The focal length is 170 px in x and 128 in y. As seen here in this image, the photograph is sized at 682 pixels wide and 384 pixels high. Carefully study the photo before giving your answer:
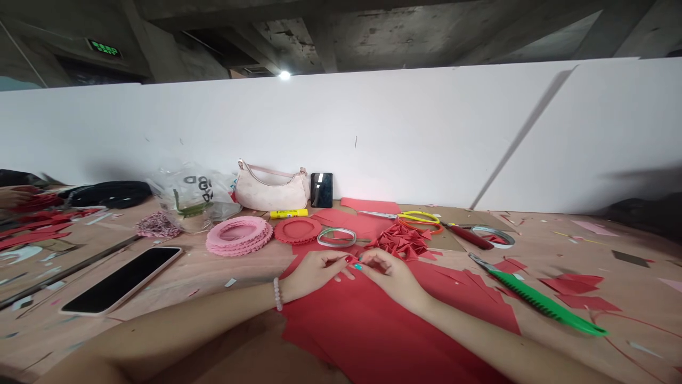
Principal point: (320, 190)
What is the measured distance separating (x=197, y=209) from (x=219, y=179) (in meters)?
0.13

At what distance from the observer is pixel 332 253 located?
0.29 m

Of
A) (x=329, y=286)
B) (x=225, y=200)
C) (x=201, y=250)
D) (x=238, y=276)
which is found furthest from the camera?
(x=225, y=200)

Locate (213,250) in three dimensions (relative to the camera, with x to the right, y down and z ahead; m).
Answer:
(-0.237, 0.178, 0.372)

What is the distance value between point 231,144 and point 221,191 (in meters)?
0.24

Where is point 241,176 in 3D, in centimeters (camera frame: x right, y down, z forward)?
(-24.7, -6.0, 52.2)

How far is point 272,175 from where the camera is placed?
613 mm

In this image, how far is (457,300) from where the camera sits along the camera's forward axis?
0.916 feet

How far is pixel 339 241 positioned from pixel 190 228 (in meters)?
0.39

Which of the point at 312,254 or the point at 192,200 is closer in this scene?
the point at 312,254

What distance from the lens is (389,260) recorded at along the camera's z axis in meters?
0.27

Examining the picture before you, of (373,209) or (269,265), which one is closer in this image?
(269,265)

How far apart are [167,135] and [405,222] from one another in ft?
2.97

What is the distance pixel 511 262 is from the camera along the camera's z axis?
14.22 inches

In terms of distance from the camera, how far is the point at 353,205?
581 millimetres

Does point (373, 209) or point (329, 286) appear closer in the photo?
point (329, 286)

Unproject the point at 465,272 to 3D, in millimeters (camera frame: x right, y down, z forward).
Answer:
(288, 216, 332)

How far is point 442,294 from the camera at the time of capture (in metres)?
0.29

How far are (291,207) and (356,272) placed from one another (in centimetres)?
31.2

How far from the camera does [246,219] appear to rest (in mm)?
472

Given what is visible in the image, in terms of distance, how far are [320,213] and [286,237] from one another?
0.538 ft

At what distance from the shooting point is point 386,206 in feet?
1.89

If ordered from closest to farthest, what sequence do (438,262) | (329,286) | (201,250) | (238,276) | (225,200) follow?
(329,286) < (238,276) < (438,262) < (201,250) < (225,200)
